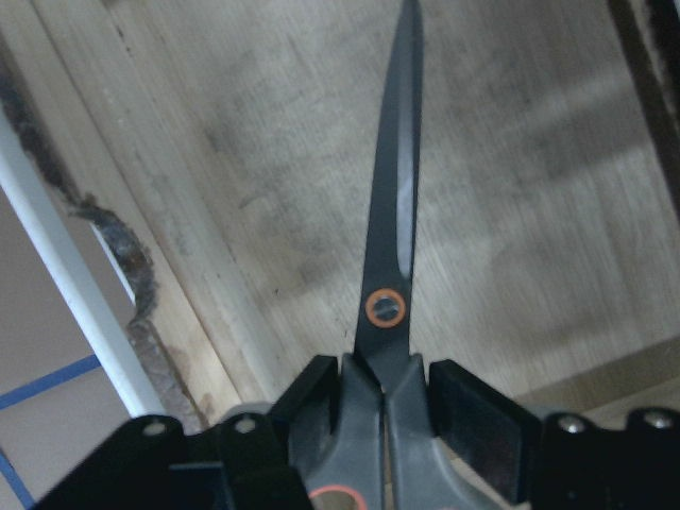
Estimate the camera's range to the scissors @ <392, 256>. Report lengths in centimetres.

Around 13cm.

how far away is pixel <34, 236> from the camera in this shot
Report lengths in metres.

Pixel <34, 236> sits about 0.19m away.

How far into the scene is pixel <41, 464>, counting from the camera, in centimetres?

About 36cm.

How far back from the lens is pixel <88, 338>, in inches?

Around 8in.

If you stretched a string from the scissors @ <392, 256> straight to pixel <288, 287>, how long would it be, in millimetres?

Roughly 102mm in a straight line.

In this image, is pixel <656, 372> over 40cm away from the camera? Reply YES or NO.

NO

